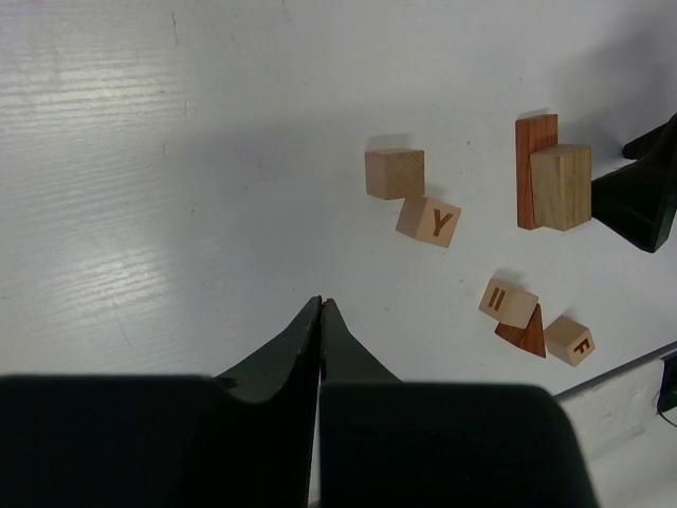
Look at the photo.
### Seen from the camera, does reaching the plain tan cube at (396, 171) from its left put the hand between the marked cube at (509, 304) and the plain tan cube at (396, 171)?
No.

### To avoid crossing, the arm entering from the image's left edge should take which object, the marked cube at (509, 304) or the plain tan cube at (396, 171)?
The plain tan cube.

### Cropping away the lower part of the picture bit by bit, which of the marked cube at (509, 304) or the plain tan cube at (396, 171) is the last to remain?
The plain tan cube.

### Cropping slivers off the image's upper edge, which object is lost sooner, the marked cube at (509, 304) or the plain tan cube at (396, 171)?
The plain tan cube.

